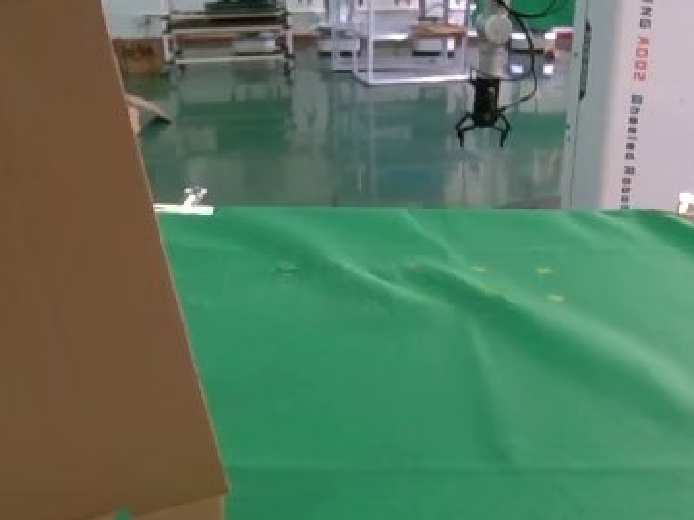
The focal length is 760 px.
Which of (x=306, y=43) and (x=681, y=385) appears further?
(x=306, y=43)

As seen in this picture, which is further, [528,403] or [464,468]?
[528,403]

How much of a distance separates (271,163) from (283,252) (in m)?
3.058

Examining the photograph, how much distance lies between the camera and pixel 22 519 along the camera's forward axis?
1.168ft

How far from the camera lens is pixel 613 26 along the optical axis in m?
1.752

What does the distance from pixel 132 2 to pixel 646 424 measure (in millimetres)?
6585

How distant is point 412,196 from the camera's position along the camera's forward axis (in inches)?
127.84

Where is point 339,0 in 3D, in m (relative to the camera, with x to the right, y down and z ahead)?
(-0.054, -1.934, 5.648)

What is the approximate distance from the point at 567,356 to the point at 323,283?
0.725 ft

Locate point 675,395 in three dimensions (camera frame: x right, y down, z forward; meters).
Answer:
(0.222, 0.091, 0.505)

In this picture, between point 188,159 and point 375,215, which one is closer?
point 375,215

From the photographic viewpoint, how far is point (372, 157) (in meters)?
3.811

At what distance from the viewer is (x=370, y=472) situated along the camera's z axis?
0.433 meters

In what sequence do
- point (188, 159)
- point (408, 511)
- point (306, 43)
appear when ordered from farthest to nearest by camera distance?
point (306, 43)
point (188, 159)
point (408, 511)

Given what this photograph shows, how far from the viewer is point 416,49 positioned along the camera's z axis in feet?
18.902

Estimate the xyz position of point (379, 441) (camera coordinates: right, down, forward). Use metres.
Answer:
(0.020, 0.111, 0.461)

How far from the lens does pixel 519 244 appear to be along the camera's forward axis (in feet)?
2.510

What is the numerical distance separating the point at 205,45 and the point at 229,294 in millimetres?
5831

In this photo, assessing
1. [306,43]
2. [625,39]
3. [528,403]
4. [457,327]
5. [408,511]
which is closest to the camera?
[408,511]

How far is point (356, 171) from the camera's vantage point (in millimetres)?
3597

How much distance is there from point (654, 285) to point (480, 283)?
0.511ft

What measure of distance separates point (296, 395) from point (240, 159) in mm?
3397

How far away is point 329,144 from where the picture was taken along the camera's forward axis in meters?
4.069
